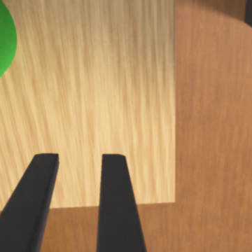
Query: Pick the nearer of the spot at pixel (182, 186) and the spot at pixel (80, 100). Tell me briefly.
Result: The spot at pixel (80, 100) sits closer.
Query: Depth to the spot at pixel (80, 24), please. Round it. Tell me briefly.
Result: I'd say 30 cm.
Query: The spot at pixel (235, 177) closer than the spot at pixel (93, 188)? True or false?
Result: false
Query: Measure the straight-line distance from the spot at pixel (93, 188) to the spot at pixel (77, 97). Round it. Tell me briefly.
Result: 10 cm
